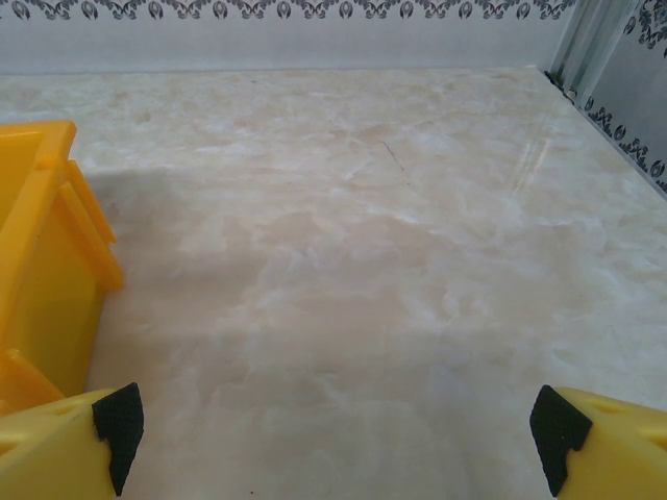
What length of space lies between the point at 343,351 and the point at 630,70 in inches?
15.68

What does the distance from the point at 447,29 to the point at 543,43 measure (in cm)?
10.7

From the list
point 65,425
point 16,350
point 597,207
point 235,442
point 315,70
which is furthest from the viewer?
point 315,70

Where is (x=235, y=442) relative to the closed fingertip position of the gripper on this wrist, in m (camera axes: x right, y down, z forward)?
(-0.041, 0.041, 0.071)

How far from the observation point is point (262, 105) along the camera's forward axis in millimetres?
347

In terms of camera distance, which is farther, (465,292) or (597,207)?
(597,207)

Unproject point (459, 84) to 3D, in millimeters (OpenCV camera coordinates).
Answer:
(119, -161, 386)

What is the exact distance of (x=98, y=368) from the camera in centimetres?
18.4

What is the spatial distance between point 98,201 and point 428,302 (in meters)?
0.21

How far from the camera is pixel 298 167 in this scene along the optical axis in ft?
0.95

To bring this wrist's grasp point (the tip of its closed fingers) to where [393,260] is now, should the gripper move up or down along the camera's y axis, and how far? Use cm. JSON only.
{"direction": "up", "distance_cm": 3.2}

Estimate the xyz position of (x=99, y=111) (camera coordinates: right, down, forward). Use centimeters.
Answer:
(-19.2, -11.7, 33.4)

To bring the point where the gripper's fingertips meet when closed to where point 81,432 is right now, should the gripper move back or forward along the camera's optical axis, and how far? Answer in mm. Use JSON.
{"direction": "back", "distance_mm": 18}

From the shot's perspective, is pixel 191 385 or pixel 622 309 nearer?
pixel 191 385

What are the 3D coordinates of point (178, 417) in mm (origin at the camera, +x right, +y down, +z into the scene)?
(-65, 68, 170)

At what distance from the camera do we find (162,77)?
0.38 metres

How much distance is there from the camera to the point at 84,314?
0.18m

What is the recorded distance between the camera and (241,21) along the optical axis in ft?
1.25

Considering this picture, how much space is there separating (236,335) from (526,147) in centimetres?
26.2

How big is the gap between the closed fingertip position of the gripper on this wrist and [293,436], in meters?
0.09

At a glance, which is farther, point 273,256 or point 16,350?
point 273,256

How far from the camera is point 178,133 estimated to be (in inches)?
12.39

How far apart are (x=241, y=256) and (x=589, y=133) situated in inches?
11.82

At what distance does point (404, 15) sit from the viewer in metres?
0.39

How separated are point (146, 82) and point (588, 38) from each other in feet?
1.41

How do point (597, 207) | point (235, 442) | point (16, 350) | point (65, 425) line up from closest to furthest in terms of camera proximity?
point (65, 425), point (16, 350), point (235, 442), point (597, 207)

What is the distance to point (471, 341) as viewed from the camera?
0.20 metres
